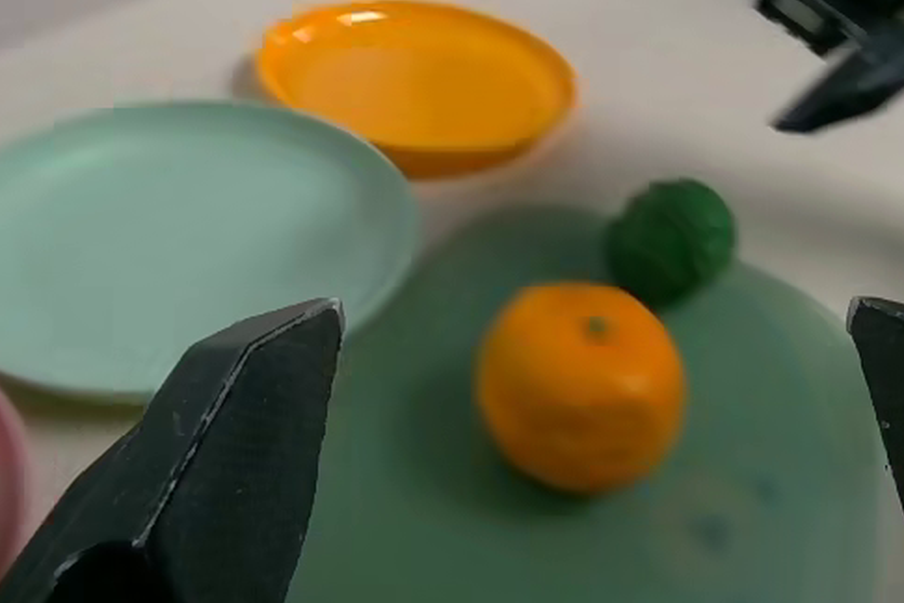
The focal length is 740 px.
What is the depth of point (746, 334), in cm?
32.5
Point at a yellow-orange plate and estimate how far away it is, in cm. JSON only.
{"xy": [449, 88], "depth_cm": 47.3}
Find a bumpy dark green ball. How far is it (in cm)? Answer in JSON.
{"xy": [672, 239], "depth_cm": 30.8}
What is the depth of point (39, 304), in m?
0.289
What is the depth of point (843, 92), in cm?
21.8
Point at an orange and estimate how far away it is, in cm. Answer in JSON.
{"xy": [581, 386], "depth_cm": 22.0}
